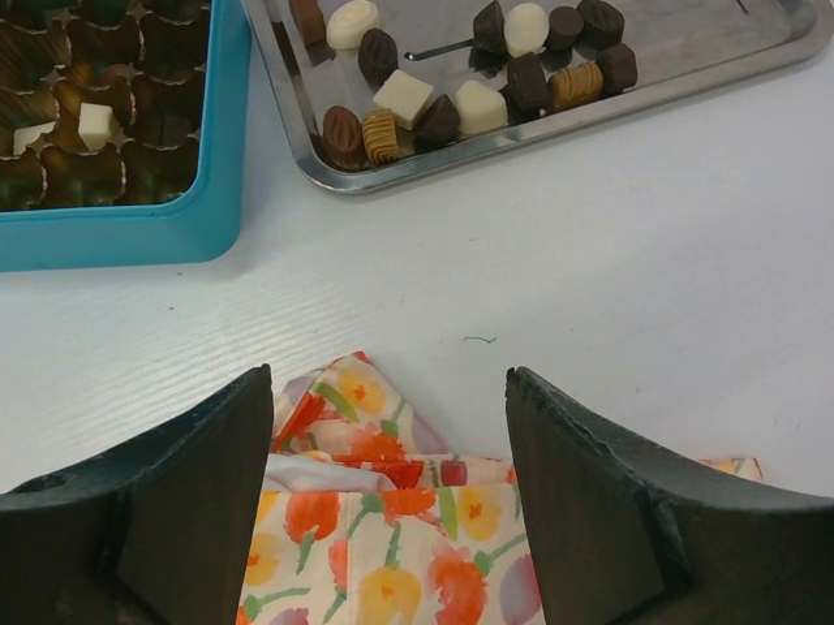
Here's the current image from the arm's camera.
Q: How far left or right of the fingertips is the steel tray at (705, 42)?
A: Right 7.9 in
Q: how much left or right till im lined up with the floral cloth at (405, 554)
A: Right 0.3 in
